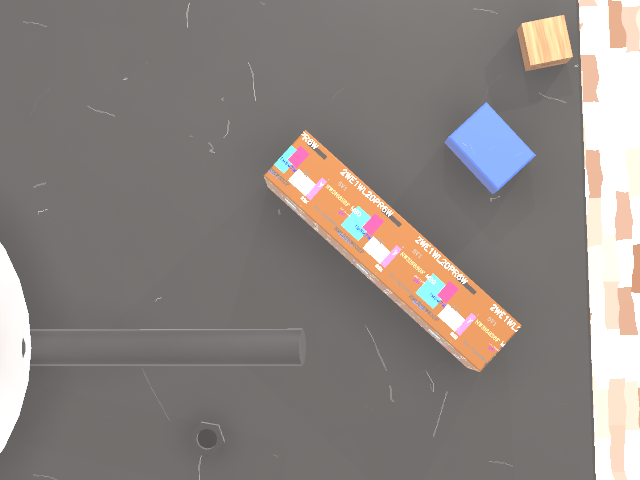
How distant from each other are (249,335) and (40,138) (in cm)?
19.6

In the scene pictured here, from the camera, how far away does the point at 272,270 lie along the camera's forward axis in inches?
44.50

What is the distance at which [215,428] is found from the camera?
43.93 inches

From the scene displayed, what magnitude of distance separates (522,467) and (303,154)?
0.828ft

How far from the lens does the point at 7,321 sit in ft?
3.64

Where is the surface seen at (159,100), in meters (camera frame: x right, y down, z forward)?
(-0.102, -0.089, 1.135)

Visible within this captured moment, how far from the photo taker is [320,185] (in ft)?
3.41

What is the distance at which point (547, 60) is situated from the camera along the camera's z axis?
111.0cm

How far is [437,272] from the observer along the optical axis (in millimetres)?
1037

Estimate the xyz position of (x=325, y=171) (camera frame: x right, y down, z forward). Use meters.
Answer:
(0.003, -0.040, 1.039)

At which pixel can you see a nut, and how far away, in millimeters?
(198,446), 1115 millimeters

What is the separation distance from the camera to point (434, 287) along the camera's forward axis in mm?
1036

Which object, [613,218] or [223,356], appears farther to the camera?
[613,218]

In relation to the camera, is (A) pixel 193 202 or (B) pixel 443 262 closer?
(B) pixel 443 262

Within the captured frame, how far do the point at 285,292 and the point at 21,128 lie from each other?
0.649 ft

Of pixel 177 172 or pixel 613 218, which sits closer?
pixel 177 172

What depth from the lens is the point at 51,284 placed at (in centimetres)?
113.0

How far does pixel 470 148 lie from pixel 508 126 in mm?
27
